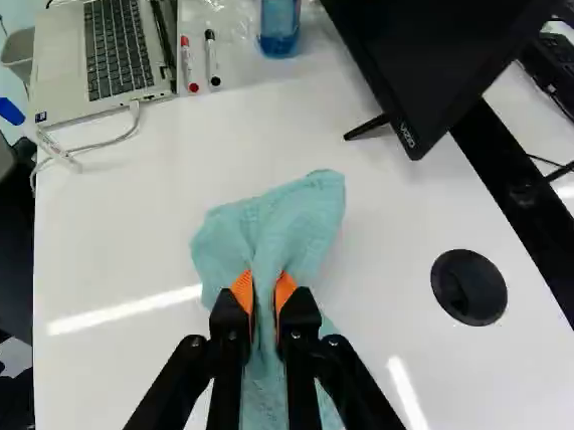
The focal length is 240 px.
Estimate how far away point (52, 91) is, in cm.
36.5
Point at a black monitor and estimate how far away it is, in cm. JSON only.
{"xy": [429, 48], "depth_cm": 22.5}
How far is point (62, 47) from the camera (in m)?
0.399
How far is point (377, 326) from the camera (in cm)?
26.2
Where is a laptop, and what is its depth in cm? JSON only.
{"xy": [106, 56], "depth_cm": 38.9}
